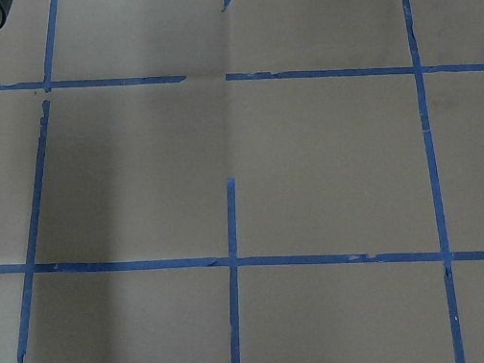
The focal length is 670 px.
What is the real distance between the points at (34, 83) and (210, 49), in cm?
24.1
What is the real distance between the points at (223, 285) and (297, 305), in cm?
8.7
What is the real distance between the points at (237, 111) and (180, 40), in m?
0.130
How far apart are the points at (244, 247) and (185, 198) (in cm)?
9.3
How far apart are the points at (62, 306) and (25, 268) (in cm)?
6.7
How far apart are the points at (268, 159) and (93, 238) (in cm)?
23.3
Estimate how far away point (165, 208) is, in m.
0.814
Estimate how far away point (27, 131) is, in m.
0.869
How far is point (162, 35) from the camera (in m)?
0.913
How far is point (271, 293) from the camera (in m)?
0.770
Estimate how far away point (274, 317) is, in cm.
75.6
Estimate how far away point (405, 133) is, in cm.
83.7
